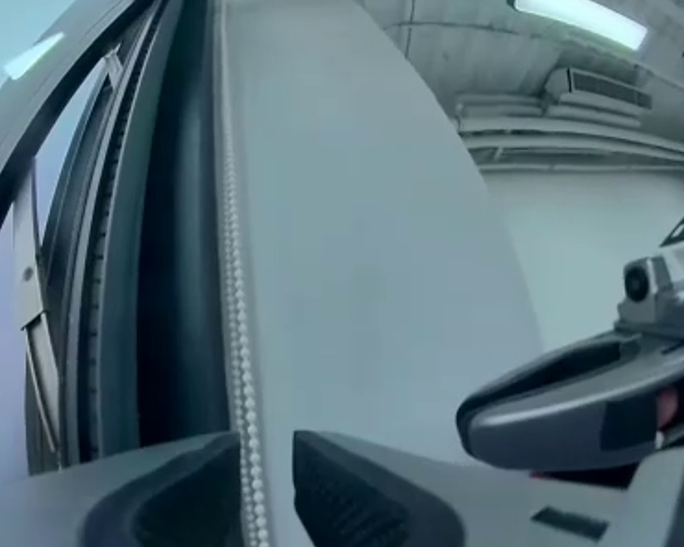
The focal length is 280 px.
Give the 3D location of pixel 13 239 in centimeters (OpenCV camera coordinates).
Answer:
(-26.6, -3.8, 13.0)

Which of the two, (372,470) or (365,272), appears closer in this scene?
(372,470)

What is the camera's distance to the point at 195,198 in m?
0.182

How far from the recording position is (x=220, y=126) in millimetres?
252

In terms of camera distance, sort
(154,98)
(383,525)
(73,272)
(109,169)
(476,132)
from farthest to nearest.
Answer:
(476,132)
(154,98)
(109,169)
(73,272)
(383,525)

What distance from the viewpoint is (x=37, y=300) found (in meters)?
0.116

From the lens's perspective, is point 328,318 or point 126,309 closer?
point 126,309

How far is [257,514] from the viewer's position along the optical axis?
0.457 ft

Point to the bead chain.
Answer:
[235,289]

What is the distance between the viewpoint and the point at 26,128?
150 mm

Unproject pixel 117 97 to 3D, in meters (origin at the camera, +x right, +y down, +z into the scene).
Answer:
(-0.171, -0.153, 0.161)

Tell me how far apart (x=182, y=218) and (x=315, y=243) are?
9.9cm

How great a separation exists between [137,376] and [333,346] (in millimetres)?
128

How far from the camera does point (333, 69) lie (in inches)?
11.22

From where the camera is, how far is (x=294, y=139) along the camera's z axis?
245 millimetres

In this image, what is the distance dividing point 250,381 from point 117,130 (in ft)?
0.678

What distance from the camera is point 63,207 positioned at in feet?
0.558

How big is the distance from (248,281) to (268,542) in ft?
0.614
